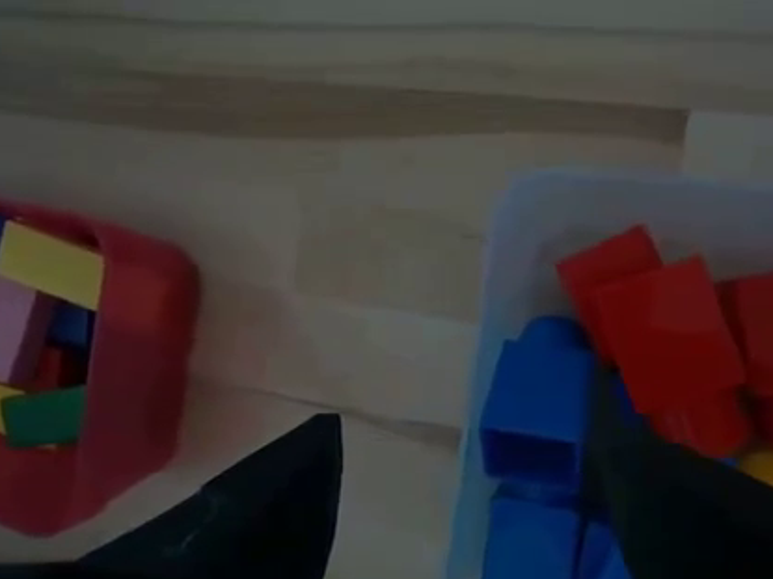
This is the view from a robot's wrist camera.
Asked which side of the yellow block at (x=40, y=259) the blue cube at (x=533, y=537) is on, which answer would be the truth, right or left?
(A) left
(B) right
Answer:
B
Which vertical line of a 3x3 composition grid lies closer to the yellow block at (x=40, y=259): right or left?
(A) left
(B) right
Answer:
A
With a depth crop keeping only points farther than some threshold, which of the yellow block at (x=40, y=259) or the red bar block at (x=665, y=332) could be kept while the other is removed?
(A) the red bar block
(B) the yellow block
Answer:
B
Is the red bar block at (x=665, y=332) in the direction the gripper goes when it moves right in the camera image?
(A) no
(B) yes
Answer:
B
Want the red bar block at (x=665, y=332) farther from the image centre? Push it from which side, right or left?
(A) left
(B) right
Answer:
A
